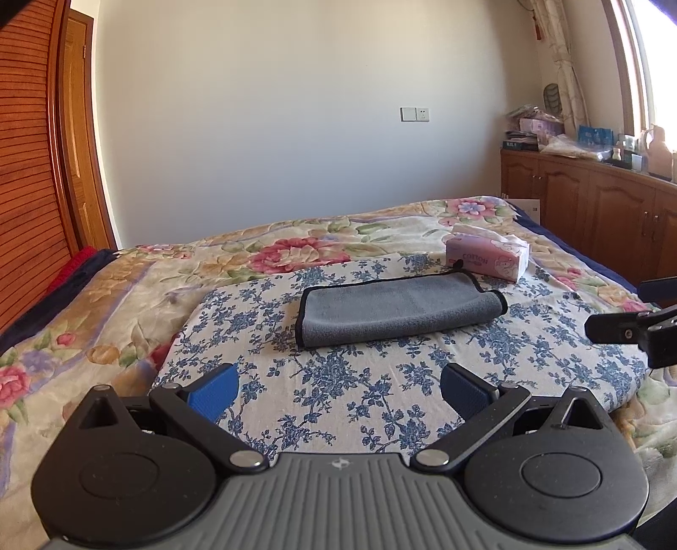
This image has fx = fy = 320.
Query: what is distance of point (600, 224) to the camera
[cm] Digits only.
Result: 103.6
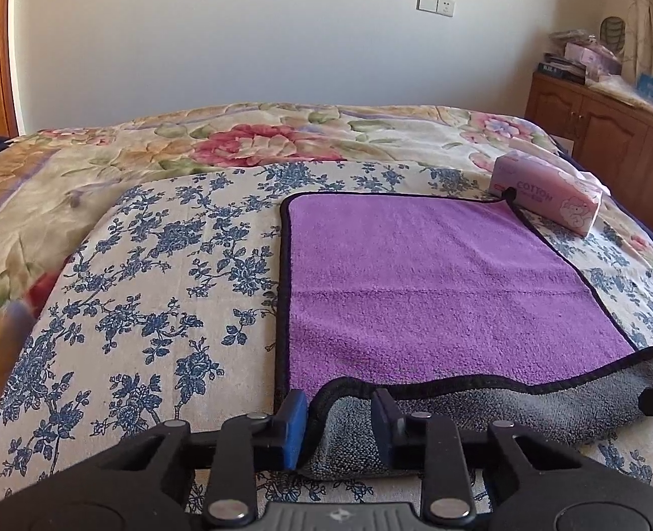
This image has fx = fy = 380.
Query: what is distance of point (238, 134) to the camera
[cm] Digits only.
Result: 70.0
